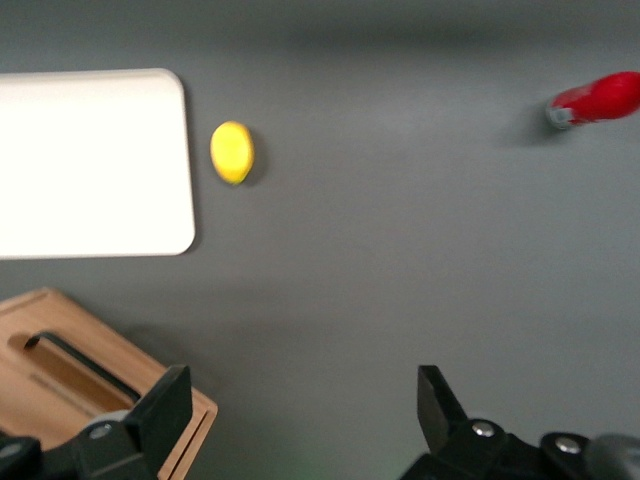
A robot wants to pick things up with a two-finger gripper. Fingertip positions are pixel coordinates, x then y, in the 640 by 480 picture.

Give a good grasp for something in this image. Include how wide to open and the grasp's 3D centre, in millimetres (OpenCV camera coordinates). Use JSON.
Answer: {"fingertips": [[238, 122], [238, 184]], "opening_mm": 90, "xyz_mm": [-126, -126, 562]}

